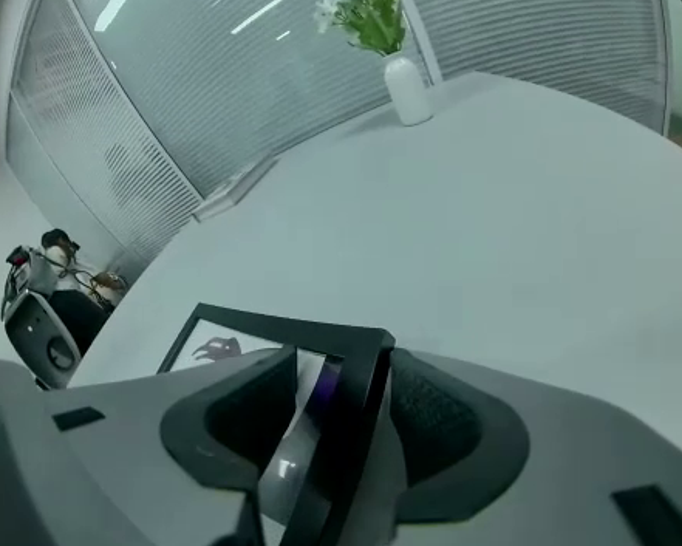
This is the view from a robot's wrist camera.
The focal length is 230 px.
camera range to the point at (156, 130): 0.73 metres
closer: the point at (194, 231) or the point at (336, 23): The point at (336, 23)
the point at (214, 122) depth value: 0.70 metres
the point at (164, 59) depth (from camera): 0.51 metres
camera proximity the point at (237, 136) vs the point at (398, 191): The point at (398, 191)
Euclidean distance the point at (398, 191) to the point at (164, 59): 1.01 metres
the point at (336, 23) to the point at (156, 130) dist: 0.95 metres
